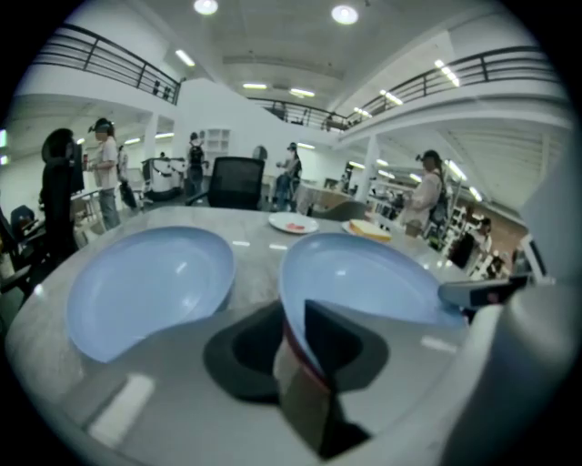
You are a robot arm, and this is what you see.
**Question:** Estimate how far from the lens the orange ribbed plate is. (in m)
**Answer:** Not found.

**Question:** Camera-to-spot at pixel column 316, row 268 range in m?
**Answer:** 0.16

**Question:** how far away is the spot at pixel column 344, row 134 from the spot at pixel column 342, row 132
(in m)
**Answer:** 0.53

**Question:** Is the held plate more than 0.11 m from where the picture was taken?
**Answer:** Yep.

